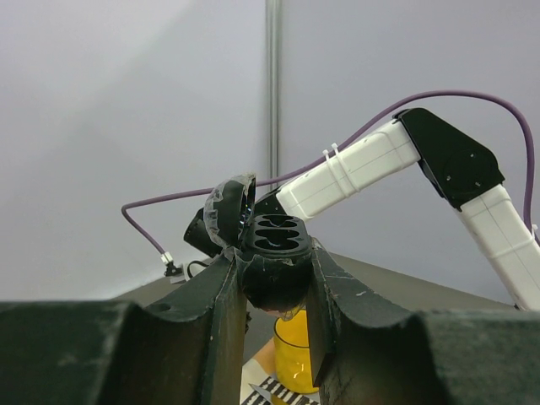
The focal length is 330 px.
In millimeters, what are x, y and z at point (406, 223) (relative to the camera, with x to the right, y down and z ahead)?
(340, 52, 848)

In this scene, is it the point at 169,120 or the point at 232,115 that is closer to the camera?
the point at 169,120

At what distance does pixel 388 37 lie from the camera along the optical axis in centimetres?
77.9

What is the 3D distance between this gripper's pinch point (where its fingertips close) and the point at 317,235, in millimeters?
906

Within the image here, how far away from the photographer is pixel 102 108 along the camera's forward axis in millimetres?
661

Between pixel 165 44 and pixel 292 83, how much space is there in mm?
386

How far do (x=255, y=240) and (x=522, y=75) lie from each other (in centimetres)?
75.7

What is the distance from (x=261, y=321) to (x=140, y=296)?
28.2 centimetres

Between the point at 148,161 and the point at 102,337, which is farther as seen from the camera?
the point at 148,161

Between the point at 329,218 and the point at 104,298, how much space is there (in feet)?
2.070

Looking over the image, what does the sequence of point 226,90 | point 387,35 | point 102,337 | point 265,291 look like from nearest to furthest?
1. point 102,337
2. point 265,291
3. point 387,35
4. point 226,90

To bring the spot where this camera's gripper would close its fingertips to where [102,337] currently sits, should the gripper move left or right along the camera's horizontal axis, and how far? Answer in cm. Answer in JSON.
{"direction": "left", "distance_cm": 1.8}

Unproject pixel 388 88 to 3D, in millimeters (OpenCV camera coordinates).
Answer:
(281, -282, 806)

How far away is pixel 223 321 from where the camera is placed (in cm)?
7.5

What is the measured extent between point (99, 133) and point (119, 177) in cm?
9.9

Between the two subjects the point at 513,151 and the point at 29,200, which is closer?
the point at 29,200

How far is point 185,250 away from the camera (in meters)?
0.880

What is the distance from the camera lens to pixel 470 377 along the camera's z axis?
0.097ft

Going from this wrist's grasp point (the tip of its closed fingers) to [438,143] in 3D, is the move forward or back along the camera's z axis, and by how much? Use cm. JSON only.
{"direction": "forward", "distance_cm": 22.0}

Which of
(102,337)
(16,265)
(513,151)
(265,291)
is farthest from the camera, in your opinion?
(513,151)

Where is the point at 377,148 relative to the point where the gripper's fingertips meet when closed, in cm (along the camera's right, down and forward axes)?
(12.3, -8.4, 24.6)

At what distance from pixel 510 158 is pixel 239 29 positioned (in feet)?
2.400

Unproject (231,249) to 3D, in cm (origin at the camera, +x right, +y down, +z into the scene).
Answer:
(-1.6, 1.8, 12.6)

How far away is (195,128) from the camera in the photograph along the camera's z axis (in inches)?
33.19

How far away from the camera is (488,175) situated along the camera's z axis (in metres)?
0.367

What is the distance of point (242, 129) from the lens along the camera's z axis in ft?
3.179

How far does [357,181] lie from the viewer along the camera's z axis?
413 millimetres
